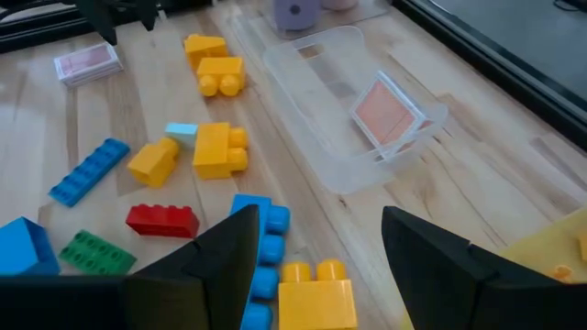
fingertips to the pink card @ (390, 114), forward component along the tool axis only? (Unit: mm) approximately 248 mm
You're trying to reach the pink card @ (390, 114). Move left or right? right
